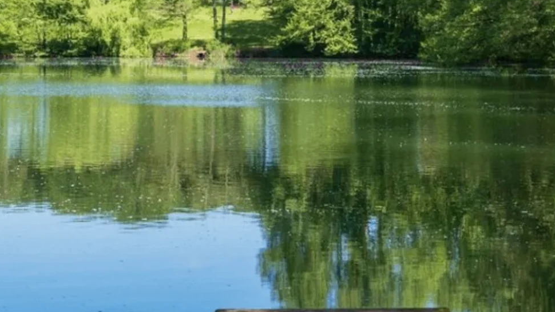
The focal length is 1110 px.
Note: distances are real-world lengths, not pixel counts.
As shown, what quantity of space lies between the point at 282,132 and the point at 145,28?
44228mm

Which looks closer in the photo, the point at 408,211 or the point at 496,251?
the point at 496,251

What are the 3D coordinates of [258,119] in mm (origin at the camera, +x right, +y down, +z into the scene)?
(-413, -803, 24180)

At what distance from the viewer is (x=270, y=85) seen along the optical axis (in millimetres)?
37789

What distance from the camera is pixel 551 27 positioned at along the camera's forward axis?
44.9 metres

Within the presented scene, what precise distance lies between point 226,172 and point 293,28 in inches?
1858

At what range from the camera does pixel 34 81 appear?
1543 inches

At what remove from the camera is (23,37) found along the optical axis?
217 ft

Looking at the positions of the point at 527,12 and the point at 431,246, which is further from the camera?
the point at 527,12

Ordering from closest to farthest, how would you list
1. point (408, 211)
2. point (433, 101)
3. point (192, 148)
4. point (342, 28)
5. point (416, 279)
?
point (416, 279) → point (408, 211) → point (192, 148) → point (433, 101) → point (342, 28)

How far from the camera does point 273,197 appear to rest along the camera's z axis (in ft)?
44.6

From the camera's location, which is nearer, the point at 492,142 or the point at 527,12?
the point at 492,142

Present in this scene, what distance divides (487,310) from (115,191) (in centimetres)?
717

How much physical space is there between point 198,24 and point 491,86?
131 feet

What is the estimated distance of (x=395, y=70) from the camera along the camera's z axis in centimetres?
5035

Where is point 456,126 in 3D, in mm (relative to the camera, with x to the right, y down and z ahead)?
(3706, -622, 22696)

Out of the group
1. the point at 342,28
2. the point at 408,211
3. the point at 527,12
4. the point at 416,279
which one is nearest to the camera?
the point at 416,279

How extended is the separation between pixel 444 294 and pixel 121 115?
56.9 ft

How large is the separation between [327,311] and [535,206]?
6.43 meters

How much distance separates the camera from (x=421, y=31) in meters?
60.5

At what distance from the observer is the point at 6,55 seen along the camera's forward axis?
2661 inches

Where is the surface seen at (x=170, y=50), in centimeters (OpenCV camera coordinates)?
(-647, -642, 6757)

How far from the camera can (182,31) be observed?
71650 millimetres
